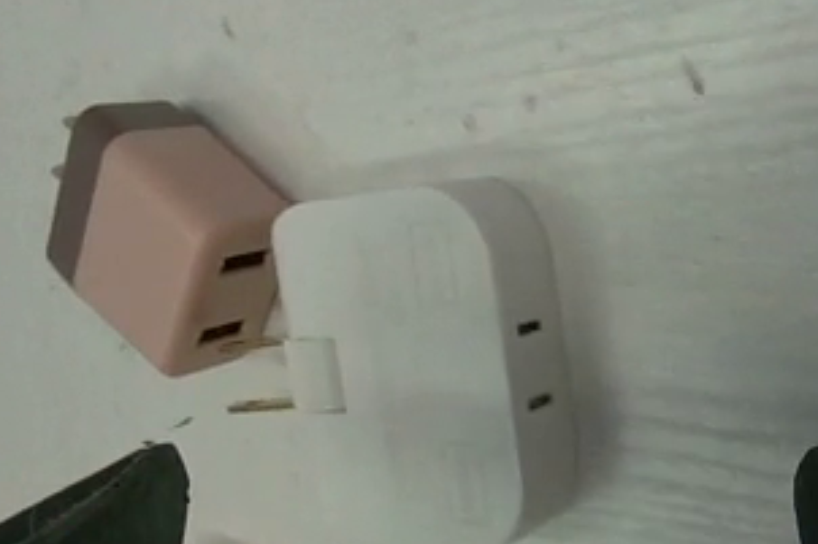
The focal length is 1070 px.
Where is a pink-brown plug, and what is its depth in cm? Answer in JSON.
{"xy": [166, 236], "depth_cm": 20.3}
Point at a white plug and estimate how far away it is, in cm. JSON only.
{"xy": [437, 358], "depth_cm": 18.1}
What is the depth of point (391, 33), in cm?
19.2
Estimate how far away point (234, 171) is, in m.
0.21
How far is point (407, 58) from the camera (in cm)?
19.1
